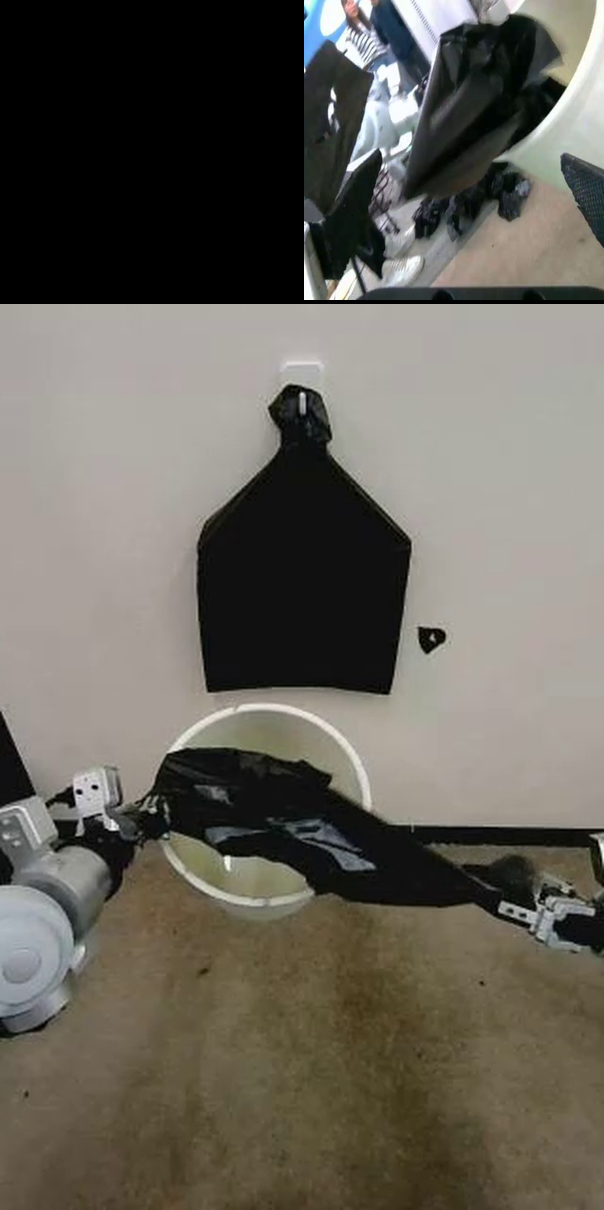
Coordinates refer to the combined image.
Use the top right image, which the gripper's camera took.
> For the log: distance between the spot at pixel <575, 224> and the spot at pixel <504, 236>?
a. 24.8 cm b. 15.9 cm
a
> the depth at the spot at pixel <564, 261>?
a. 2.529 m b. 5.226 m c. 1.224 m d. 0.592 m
d
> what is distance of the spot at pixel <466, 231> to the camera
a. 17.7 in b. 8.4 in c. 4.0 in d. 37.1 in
d
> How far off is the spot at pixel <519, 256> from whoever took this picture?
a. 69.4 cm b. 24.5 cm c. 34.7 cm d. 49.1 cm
a
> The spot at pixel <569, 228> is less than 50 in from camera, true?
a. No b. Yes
b
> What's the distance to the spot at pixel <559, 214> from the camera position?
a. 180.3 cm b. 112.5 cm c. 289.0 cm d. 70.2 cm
d
